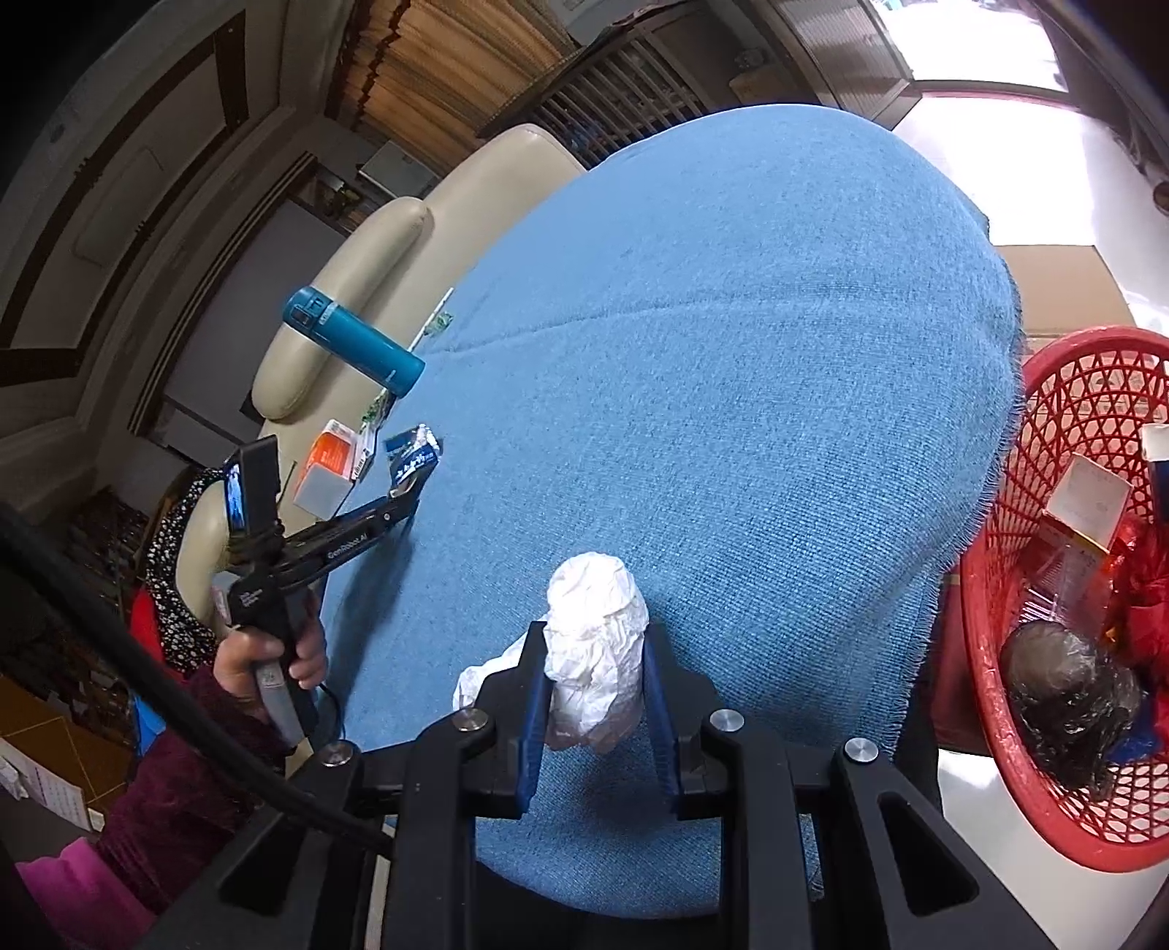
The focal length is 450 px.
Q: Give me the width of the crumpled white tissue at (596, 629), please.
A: 0.9 in.
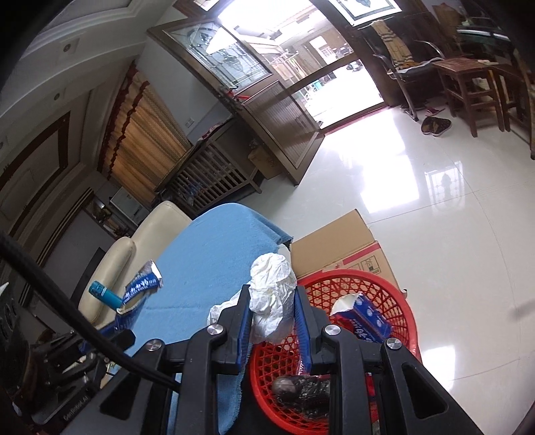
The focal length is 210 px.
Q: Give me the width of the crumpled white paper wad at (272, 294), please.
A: 0.9 in.
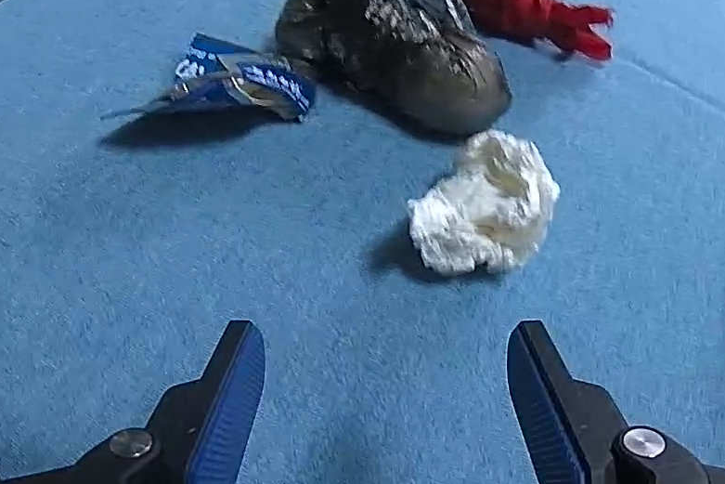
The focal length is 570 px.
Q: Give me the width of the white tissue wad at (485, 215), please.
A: 2.4 in.
